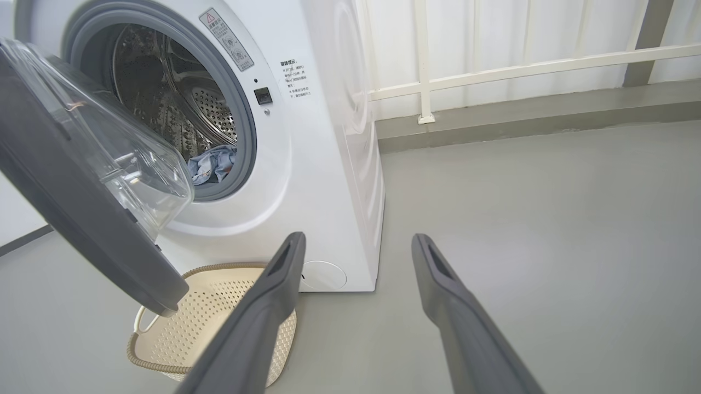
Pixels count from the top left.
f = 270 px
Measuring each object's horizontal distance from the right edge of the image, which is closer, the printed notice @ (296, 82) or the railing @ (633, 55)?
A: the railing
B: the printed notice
A
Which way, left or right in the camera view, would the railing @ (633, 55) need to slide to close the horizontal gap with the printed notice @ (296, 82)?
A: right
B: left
B
